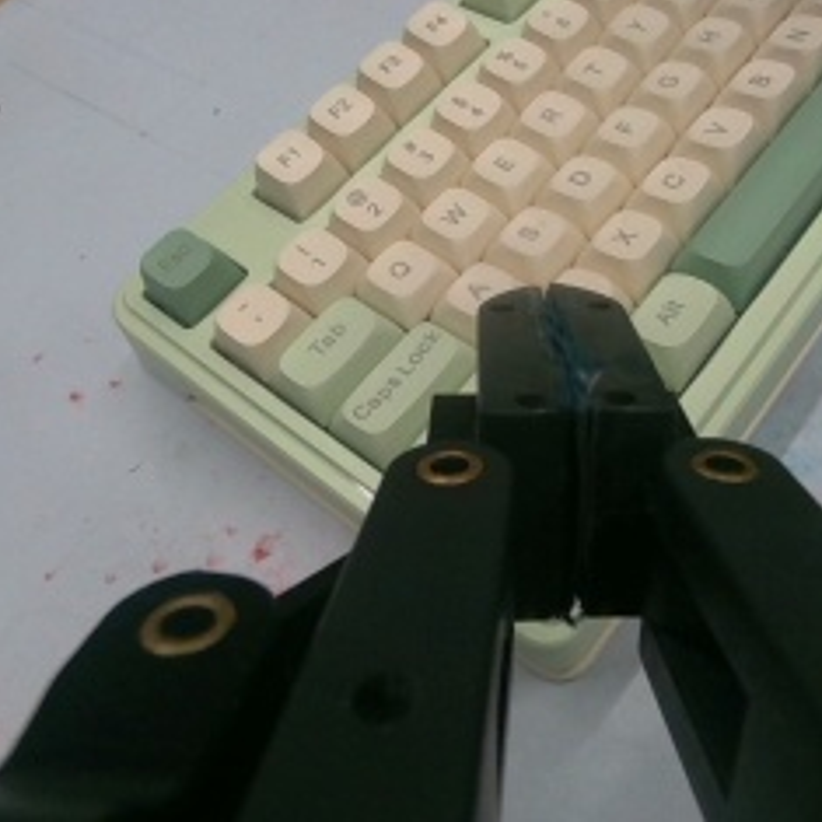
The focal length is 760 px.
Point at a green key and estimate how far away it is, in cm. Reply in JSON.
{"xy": [190, 274], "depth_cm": 17.5}
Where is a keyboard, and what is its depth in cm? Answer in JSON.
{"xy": [659, 145], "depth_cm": 18.0}
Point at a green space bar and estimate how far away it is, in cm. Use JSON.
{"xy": [746, 236], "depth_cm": 16.1}
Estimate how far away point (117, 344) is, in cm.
22.1
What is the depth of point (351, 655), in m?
0.056
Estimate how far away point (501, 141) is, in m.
0.185
